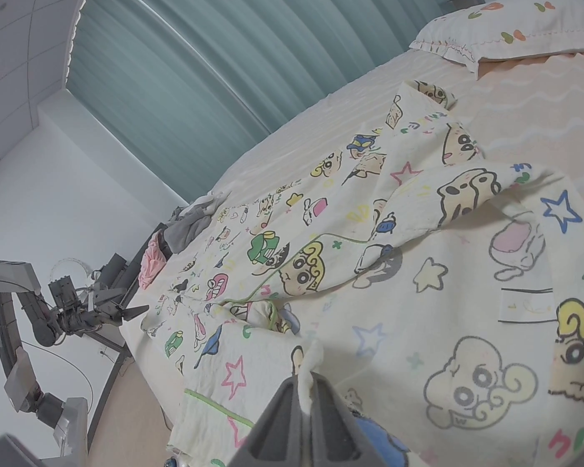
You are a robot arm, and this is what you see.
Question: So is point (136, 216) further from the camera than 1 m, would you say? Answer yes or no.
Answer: yes

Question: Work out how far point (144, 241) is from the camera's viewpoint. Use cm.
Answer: about 236.1 cm

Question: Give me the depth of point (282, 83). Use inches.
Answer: about 54.8 in

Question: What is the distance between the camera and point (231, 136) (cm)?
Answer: about 181.7 cm

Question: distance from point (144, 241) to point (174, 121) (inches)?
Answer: about 56.8 in

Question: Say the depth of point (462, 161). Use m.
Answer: about 0.138 m

